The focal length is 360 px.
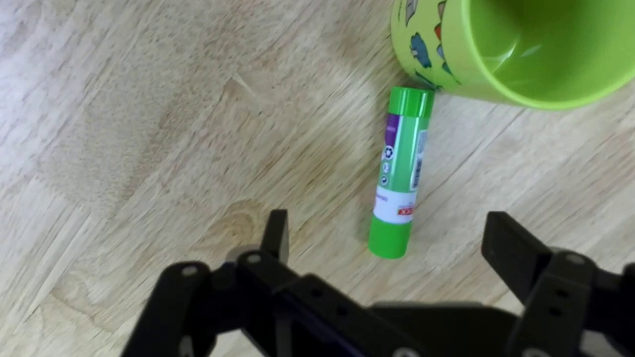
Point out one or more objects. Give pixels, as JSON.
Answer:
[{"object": "white band", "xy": [395, 206]}]

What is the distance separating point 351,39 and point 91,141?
0.17 meters

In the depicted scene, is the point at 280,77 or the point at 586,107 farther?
the point at 586,107

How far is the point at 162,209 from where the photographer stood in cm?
23.8

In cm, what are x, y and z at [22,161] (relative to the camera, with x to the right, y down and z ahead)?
(-18.1, -1.2, 22.2)

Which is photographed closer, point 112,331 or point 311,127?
point 311,127

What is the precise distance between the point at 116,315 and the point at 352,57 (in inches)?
9.40

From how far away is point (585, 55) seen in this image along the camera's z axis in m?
0.17

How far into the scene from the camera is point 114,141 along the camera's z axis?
0.22 meters

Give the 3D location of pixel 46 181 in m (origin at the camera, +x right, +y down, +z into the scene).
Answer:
(-0.170, 0.001, 0.227)

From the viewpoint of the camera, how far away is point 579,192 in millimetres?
262

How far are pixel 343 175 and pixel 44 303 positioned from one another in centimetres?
22.3

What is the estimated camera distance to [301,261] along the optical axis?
25.8 cm

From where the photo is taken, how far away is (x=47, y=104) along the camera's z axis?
0.702ft

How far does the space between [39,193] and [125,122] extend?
7.3 centimetres

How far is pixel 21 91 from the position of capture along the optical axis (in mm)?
211

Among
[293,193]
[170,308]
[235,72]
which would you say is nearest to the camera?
[170,308]

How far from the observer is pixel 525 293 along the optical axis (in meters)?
0.13
